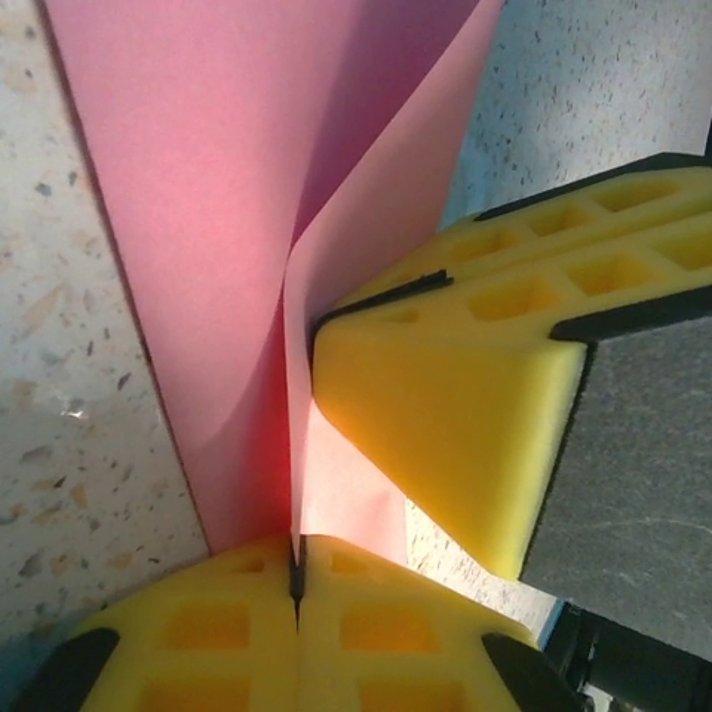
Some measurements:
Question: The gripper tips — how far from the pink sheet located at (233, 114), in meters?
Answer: About 0.068 m.

